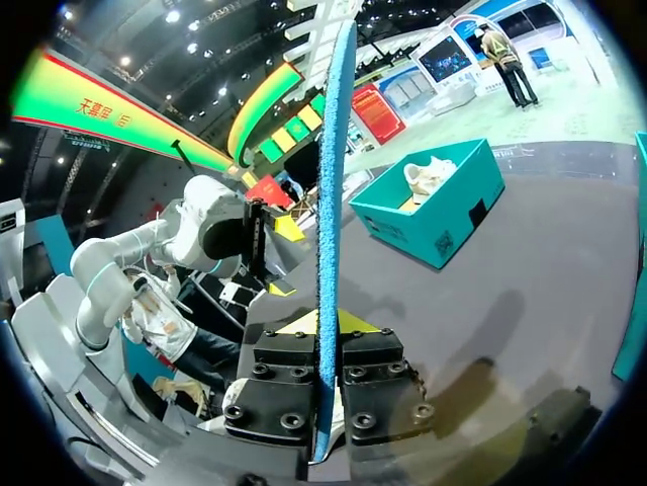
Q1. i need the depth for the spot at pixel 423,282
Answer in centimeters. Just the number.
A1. 39

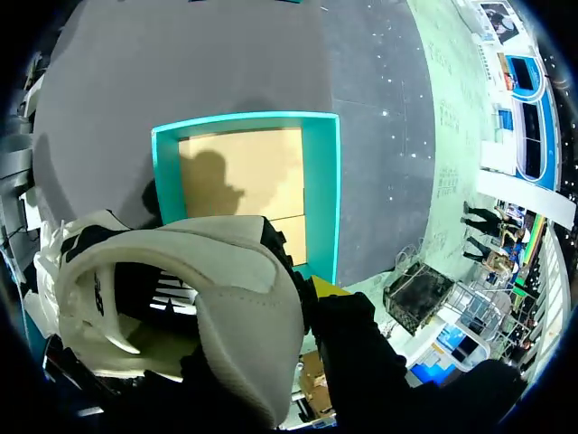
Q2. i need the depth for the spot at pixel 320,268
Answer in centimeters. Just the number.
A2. 44

